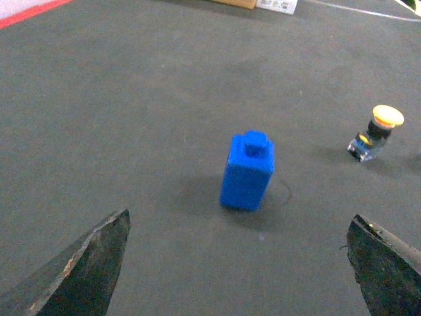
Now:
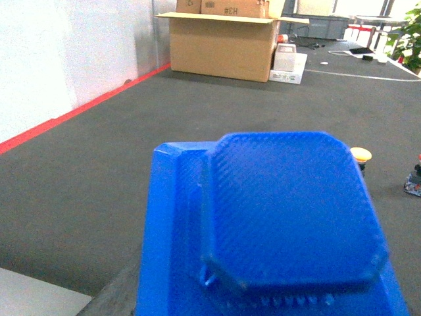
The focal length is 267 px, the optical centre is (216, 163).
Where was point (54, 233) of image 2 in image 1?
out of view
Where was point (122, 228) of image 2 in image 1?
[35, 228]
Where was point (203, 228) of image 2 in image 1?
on the gripper
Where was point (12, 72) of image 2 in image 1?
out of view
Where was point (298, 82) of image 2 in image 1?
[292, 12]
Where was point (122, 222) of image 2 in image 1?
[36, 217]
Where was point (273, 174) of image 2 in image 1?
moved
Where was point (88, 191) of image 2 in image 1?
out of view
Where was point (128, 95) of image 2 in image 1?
[67, 13]
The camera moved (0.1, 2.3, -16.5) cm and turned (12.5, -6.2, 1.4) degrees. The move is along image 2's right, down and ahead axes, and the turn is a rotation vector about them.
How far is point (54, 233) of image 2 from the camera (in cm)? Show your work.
Same point in image 1: out of view, so can't triangulate
Depth ≈ 41.9 cm
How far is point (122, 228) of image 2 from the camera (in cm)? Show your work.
Same point in image 1: (35, 228)
Lens distortion: small
Corrected for the turn = (35, 228) rotated by (-12.5, 6.2, -1.4) degrees = (64, 292)
Parallax in y = 292 - 228 = 64 px
Pixels from centre = 292 - 163 = 129 px
Depth = (focal length * move down - pixels from centre * move ahead) / parallax = (267 * 2.3 - 129 * (-16.5)) / 64 = (614.1 - (-2128.5)) / 64 = 2742.6 / 64 = 42.9 cm
